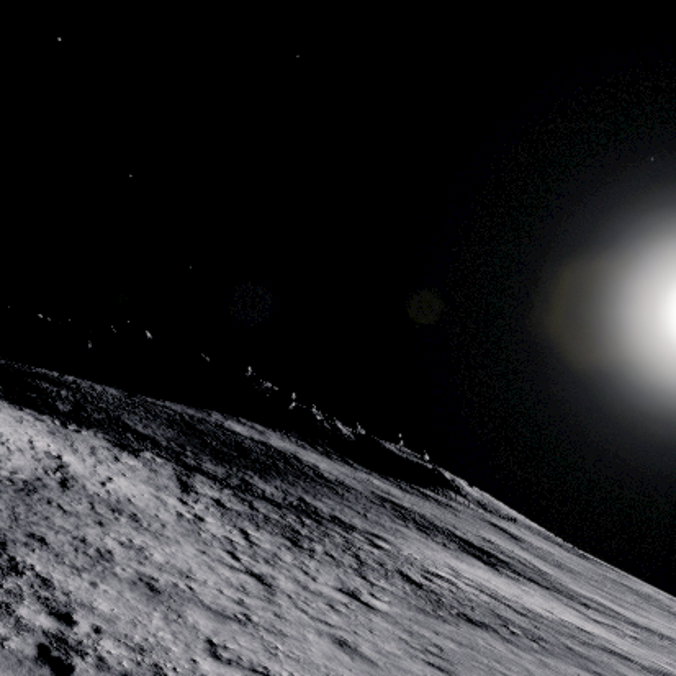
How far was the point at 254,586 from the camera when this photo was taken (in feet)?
40.9

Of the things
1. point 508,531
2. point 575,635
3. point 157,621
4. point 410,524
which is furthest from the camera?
point 508,531

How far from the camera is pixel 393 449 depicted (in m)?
78.1

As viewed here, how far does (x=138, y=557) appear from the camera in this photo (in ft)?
38.1

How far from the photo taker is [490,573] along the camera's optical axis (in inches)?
1229

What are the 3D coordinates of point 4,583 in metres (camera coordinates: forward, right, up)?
(7.76, -4.72, -3.47)

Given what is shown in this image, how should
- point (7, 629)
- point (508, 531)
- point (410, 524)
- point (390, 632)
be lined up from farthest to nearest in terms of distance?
1. point (508, 531)
2. point (410, 524)
3. point (390, 632)
4. point (7, 629)

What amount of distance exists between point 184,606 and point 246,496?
17.4 metres

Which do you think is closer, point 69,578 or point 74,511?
point 69,578

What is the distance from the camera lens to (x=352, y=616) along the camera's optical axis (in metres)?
12.8

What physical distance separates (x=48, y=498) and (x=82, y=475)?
460cm

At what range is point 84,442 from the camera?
25.1 metres

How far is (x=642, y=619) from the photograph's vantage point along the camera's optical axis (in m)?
38.4

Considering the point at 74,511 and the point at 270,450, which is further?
the point at 270,450

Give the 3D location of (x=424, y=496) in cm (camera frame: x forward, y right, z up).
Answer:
(5824, 958, -1739)

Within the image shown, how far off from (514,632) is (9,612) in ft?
51.9

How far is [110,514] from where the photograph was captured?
15013mm

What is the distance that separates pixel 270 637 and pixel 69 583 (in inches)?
134

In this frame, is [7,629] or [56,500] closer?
[7,629]

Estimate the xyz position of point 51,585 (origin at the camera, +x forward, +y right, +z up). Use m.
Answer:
(8.31, -4.34, -3.75)

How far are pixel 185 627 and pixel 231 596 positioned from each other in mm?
2707

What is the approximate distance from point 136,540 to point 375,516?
2459cm

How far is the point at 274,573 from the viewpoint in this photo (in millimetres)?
14628
